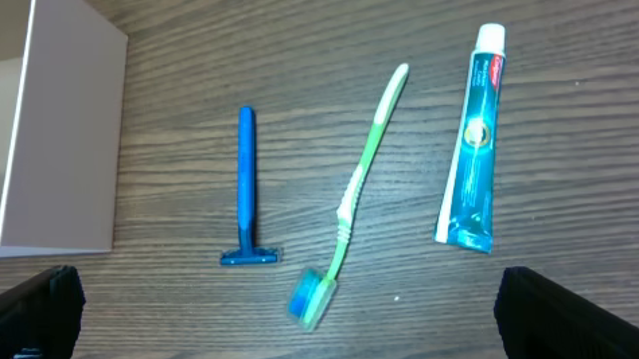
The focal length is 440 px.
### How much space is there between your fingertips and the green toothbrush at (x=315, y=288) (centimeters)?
19.3 cm

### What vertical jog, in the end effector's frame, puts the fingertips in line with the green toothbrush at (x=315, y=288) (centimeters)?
Down by 13.3 cm

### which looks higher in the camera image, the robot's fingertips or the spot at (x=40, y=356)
The robot's fingertips

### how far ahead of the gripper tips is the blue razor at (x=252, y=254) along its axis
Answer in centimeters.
15.9 cm

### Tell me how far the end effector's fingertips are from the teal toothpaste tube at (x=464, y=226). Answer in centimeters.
20.4 cm

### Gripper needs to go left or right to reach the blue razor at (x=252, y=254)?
Left

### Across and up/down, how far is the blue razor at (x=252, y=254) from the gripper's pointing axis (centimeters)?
Left by 2.1 cm, down by 12.4 cm

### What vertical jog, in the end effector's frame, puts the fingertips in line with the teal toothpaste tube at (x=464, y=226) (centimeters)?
Down by 9.1 cm

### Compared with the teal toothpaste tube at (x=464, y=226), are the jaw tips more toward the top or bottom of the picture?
Bottom

